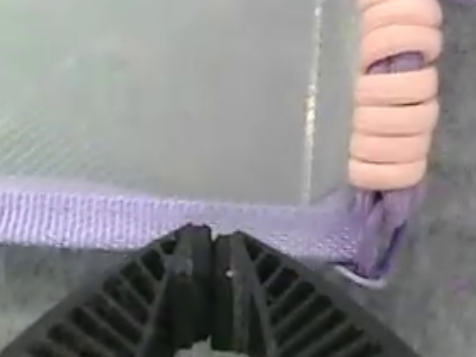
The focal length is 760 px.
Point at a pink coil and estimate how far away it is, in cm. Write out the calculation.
Position in the image: (396, 75)
Endpoints: (354, 83), (439, 88)
Span in pixels = sqrt((439 - 354)**2 + (88 - 83)**2) = 85 px
Physical span ~ 1.8 cm
Depth = focal length * physical span / span in pixels = 760 * 1.8 / 85 = 16.1 cm
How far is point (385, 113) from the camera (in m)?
0.164
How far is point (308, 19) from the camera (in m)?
0.200
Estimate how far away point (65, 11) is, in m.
0.179
